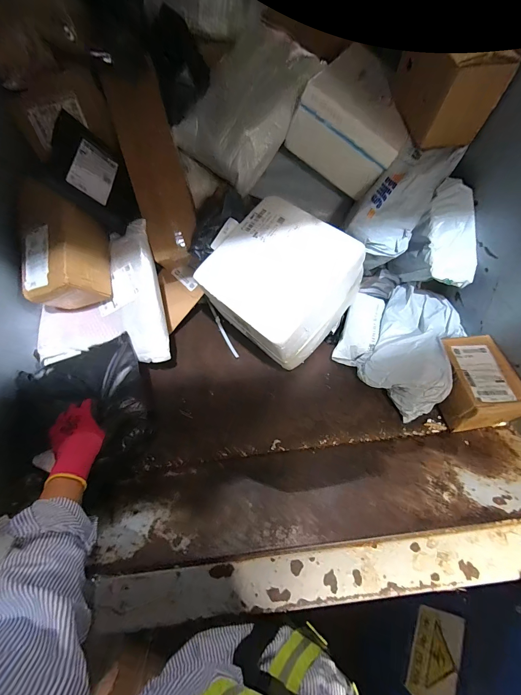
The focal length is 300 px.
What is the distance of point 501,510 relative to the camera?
46.6cm

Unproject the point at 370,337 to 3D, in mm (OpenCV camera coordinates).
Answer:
(263, -24, 713)

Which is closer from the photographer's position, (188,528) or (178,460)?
(188,528)

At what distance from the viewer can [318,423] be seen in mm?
647

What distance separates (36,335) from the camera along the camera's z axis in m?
0.677

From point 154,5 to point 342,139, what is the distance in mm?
453

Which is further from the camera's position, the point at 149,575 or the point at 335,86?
the point at 335,86

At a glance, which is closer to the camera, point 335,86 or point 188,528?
point 188,528

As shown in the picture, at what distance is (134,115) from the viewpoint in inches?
23.59

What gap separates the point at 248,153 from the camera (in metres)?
0.647

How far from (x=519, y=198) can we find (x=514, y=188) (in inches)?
0.84

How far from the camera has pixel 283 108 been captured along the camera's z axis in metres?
0.624

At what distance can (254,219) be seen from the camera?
62.5 cm

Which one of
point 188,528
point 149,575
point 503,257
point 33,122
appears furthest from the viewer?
point 33,122

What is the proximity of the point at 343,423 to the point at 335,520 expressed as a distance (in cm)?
21.6

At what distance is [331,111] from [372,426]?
0.665 m

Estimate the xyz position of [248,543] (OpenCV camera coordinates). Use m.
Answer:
(-0.018, 0.298, 0.453)

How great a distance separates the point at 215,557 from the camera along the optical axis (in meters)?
0.444

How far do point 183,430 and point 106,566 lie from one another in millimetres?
263

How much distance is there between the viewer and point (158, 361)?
648mm

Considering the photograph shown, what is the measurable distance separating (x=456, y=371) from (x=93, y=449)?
67.8cm

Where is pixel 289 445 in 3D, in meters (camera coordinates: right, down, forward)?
(0.061, 0.207, 0.629)

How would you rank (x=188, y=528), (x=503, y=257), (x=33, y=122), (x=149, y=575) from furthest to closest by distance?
(x=33, y=122) → (x=503, y=257) → (x=188, y=528) → (x=149, y=575)
